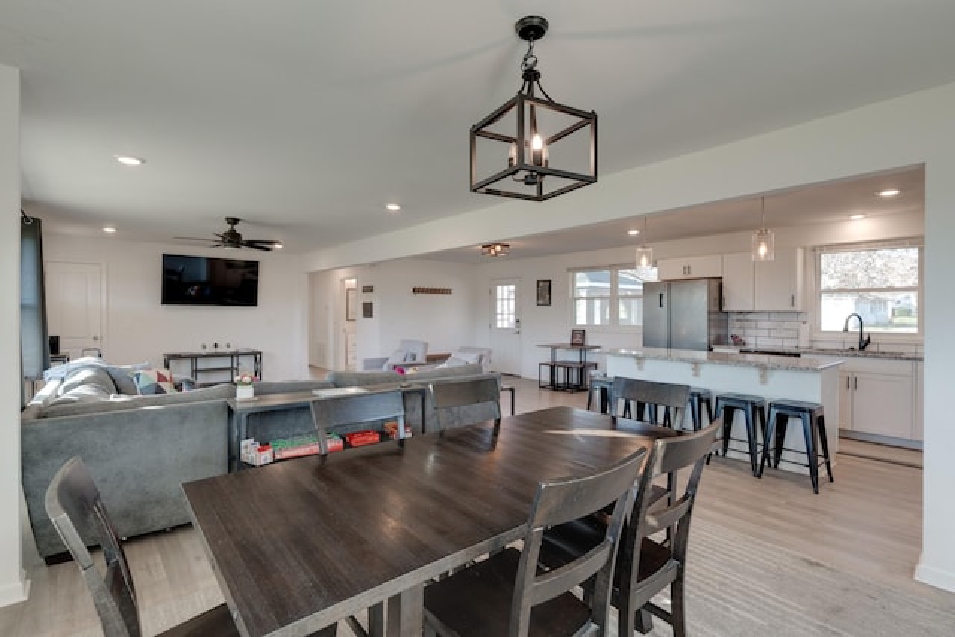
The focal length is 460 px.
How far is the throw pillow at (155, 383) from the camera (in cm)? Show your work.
Edges: (134, 381), (172, 380)
True size ≈ 34.6 cm
Apparent size = √((172 − 134)² + (381 − 380)²) = 38 px
Distance from the camera = focal length × true size / apparent size = 460 × 34.6 / 38 = 418.8 cm
